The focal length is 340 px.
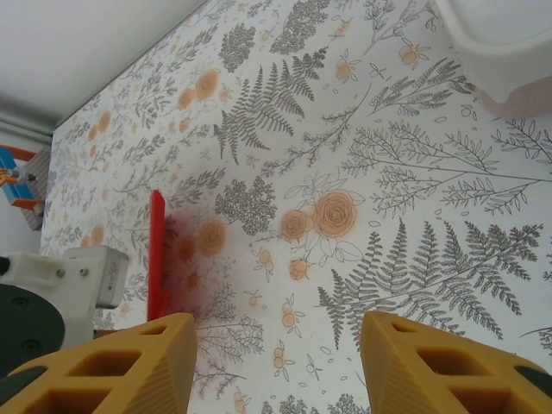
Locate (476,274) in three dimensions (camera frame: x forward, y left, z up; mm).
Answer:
(215, -127, -44)

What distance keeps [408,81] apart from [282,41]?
0.507 ft

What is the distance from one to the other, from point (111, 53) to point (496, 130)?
24.87 inches

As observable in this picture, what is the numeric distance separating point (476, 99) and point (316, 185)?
0.442 ft

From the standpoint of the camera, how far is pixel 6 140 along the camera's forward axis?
72.9 cm

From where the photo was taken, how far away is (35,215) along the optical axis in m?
0.740

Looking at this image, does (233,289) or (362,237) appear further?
(233,289)

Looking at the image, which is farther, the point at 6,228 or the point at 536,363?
the point at 6,228

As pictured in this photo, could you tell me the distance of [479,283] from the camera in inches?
8.39

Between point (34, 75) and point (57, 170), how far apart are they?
18.6 centimetres

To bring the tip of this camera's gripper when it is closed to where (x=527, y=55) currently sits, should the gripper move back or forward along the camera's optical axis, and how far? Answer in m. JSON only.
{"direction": "forward", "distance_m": 0.060}

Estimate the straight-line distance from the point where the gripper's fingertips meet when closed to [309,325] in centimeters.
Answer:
19.8

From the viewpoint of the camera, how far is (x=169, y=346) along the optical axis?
0.074 m

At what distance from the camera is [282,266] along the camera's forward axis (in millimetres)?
306

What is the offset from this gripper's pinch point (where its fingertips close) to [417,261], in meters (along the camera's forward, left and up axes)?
(0.145, -0.098, -0.005)

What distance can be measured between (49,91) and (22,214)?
0.873 ft

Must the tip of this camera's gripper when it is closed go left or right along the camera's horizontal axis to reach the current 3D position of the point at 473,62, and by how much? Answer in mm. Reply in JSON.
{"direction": "right", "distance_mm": 97}

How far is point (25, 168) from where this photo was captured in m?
0.745

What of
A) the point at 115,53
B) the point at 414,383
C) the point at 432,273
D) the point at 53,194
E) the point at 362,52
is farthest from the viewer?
the point at 53,194

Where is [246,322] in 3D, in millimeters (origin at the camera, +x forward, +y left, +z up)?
(319, 29, -109)

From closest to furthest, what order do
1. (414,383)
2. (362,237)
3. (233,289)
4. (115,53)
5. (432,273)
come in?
(414,383) < (432,273) < (362,237) < (233,289) < (115,53)

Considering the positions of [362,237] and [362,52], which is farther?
[362,52]

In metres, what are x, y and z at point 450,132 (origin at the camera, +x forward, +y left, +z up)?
(0.240, -0.124, 0.053)

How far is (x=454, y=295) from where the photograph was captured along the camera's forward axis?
22.0 centimetres

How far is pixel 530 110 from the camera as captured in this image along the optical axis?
0.207 m

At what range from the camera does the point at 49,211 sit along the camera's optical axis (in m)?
0.663

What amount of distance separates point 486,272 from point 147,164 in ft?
1.386
